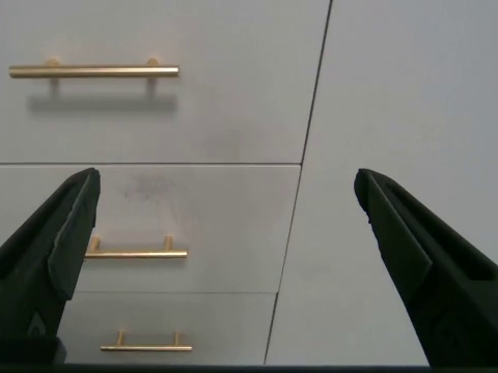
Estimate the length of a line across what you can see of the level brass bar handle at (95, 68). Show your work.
Physical size ≈ 14.3 cm
Opposite edges: (9, 68), (178, 68)
Size in the image = 178 - 9 = 169 px
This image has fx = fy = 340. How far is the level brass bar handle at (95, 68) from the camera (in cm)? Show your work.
Depth = focal length × physical size / size in the image = 340 × 14.3 / 169 = 28.8 cm
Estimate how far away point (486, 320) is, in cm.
6.7
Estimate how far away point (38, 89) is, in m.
0.319
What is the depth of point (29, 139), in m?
0.352
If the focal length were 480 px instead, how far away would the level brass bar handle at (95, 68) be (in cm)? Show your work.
Depth = focal length × physical size / size in the image = 480 × 14.3 / 169 = 40.6 cm
